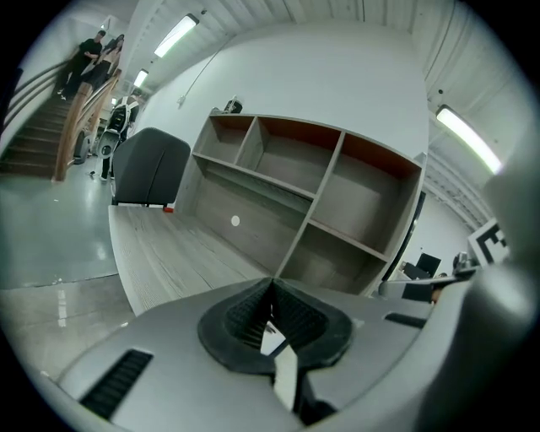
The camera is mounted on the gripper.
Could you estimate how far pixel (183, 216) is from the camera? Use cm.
Estimated at 63.1cm.
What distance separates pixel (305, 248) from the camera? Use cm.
Estimated at 46.3cm.
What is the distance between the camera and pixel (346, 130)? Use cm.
About 28.9cm from the camera.
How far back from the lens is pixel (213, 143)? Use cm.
Around 61.8cm.
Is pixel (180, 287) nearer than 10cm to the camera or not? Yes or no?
no
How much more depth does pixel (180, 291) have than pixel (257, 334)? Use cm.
Roughly 16.9cm farther from the camera.
